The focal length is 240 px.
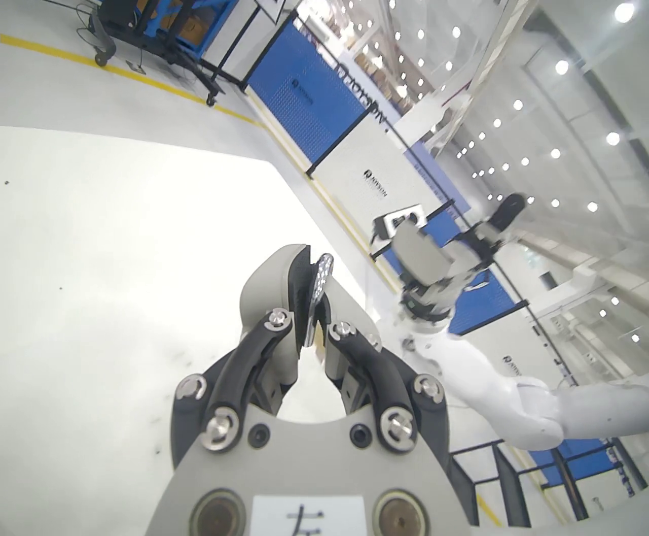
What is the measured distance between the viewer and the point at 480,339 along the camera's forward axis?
9.410ft

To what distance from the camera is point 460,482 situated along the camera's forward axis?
5.819 ft

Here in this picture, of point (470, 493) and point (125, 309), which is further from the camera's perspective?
point (470, 493)

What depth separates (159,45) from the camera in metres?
1.791

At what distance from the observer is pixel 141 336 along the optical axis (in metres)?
0.226

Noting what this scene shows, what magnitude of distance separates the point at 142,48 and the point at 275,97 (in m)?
1.634

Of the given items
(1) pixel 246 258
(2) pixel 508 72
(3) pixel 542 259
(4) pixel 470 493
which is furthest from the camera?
(3) pixel 542 259

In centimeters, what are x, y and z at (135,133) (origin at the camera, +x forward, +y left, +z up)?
(130.9, 101.9, 76.5)

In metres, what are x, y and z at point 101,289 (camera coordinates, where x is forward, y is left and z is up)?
(0.221, 0.203, -0.020)

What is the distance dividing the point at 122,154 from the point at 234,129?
2370 mm

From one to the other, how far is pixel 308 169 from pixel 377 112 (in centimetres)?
105.5

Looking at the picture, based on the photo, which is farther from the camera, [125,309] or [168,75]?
[168,75]

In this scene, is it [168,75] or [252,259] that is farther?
[168,75]

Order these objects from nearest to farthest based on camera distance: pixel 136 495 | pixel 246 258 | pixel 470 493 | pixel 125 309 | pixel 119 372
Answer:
pixel 136 495 → pixel 119 372 → pixel 125 309 → pixel 246 258 → pixel 470 493

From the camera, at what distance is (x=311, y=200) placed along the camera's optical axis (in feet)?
9.311

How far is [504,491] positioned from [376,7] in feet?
23.952

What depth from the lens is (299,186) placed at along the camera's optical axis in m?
2.807

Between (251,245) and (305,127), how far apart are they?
10.187ft

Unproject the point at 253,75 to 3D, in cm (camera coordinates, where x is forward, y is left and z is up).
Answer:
(298.9, 78.6, 246.5)

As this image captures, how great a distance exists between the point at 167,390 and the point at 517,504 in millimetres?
2354

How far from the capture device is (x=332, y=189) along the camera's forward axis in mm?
3193

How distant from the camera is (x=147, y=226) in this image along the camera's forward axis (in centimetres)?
29.2

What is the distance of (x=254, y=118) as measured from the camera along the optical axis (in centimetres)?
285.9
